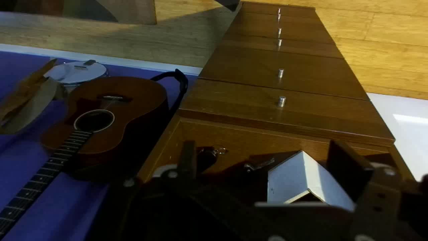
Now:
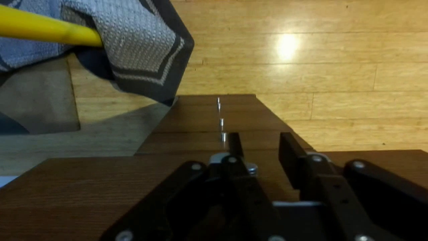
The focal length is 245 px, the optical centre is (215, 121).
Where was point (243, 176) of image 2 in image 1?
on the gripper
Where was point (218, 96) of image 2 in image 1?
[279, 6]
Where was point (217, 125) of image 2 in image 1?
[276, 34]
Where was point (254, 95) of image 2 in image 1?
[313, 8]
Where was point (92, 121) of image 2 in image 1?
[166, 17]
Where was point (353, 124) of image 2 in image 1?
[406, 50]
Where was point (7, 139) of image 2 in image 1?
[101, 25]
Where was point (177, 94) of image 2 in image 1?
[241, 0]
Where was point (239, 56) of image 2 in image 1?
out of view
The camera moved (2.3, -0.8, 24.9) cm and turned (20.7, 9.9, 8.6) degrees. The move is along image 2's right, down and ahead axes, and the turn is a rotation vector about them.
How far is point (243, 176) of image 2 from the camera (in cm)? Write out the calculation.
Same point in image 1: it moves with the camera, so can't triangulate
Depth by eye ≈ 10.7 cm
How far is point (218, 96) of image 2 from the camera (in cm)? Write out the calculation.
Same point in image 1: (279, 6)
Lens distortion: small
Corrected for the turn = (279, 6) rotated by (-20.7, -9.9, -8.6) degrees = (222, 99)
Shift in x = 222 − 218 = 4 px, too small to triangulate
Depth by eye ≈ 109.7 cm
